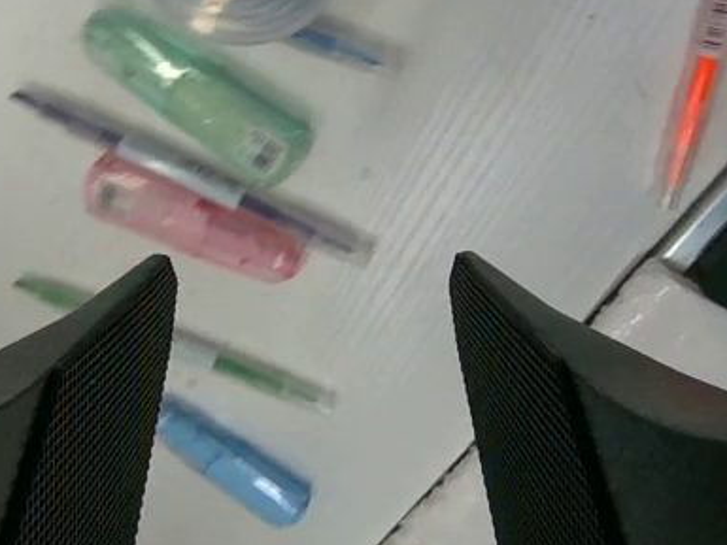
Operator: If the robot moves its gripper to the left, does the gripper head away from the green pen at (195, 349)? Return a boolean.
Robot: False
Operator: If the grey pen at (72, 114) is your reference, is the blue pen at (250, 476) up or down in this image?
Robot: Down.
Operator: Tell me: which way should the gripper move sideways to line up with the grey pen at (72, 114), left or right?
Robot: Left.
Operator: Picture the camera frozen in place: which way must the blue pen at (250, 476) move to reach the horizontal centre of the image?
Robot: Right.
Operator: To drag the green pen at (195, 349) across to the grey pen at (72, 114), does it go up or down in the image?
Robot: Up.
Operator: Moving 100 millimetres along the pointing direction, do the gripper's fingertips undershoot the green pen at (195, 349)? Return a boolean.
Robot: False
